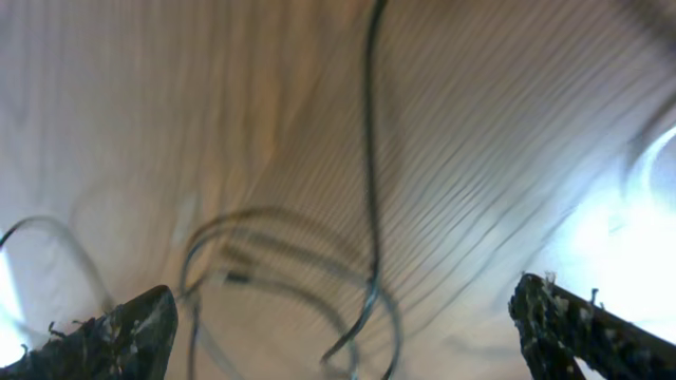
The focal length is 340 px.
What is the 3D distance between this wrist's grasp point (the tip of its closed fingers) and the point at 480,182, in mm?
125

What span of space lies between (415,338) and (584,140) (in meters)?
0.186

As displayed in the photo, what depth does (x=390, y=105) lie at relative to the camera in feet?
0.604

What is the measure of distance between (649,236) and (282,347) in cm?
32.1

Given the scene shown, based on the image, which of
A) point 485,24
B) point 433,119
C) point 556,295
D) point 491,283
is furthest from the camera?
point 491,283

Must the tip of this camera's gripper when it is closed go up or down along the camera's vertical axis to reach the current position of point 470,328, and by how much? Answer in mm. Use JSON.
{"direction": "down", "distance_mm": 64}

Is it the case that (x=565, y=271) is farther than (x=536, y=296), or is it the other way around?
(x=565, y=271)

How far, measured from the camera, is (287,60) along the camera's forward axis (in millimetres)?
196

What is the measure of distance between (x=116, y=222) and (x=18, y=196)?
0.664 feet

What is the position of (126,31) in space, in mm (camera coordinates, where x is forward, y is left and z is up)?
(236, 145, 110)

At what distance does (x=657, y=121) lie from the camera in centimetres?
14.1

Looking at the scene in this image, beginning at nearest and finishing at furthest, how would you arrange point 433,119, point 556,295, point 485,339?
point 556,295, point 433,119, point 485,339

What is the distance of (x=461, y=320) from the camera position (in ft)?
0.785

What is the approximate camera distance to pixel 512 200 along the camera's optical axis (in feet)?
0.597

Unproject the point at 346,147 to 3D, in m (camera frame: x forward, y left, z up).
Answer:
(0.209, -0.007, 0.025)

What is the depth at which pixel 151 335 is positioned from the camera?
0.085m

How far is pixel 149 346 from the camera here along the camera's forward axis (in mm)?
85

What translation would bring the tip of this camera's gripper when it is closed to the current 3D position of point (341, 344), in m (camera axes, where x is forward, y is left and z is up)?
(0.219, -0.006, -0.109)

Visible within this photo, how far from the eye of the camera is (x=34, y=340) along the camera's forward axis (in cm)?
87.5

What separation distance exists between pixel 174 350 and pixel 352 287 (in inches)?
14.68

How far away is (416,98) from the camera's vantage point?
0.177 metres

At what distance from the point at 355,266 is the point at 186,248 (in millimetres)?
186

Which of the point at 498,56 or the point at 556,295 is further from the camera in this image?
the point at 498,56

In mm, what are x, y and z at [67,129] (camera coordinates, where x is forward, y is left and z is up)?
(328, 259, 57)

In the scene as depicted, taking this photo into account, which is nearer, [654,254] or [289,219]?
[654,254]

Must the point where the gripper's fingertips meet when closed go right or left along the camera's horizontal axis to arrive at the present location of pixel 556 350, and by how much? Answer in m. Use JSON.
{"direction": "right", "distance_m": 0.053}

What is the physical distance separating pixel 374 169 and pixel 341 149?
2.4cm
